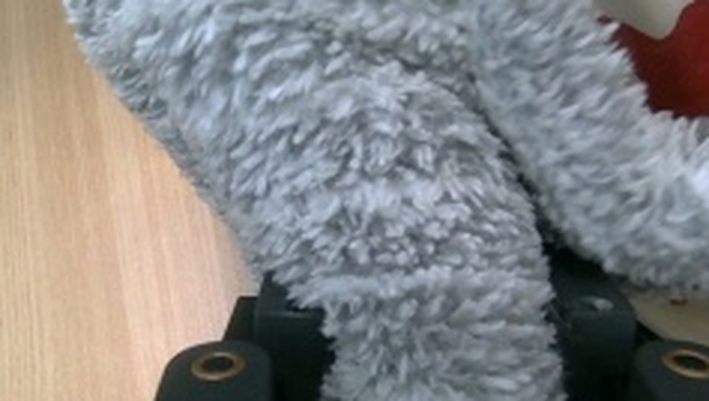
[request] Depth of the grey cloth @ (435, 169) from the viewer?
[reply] 7.6 cm
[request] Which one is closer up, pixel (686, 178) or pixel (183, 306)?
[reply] pixel (686, 178)
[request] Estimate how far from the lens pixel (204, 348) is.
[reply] 7.7 cm
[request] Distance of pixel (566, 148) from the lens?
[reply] 7.9 cm
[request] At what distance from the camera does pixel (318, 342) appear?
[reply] 7.8 cm
